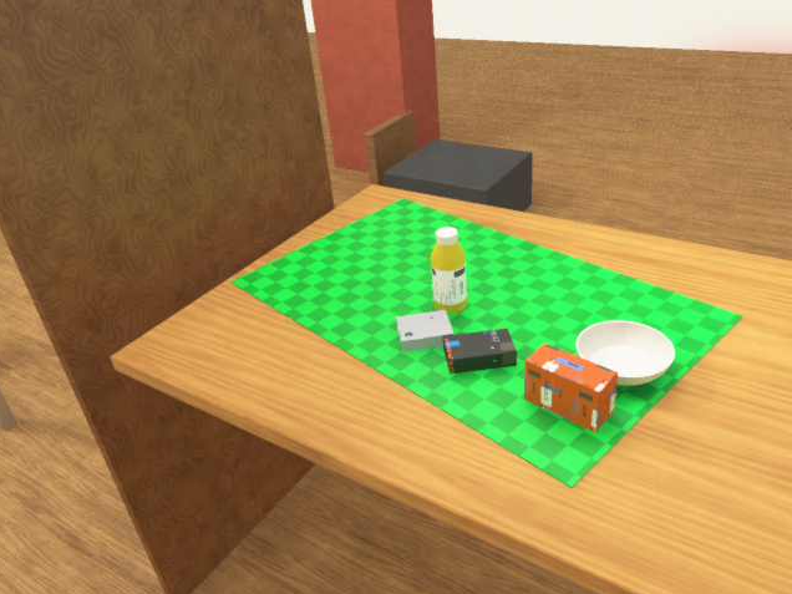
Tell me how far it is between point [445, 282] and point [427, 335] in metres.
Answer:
0.090 metres
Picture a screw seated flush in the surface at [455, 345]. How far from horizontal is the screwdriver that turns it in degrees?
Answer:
90 deg
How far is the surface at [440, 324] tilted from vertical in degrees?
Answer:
90 deg
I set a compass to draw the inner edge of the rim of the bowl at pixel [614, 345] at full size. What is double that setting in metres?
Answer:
0.110 metres
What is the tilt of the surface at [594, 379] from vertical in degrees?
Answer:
90 deg
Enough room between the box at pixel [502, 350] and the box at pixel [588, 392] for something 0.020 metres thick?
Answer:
Yep
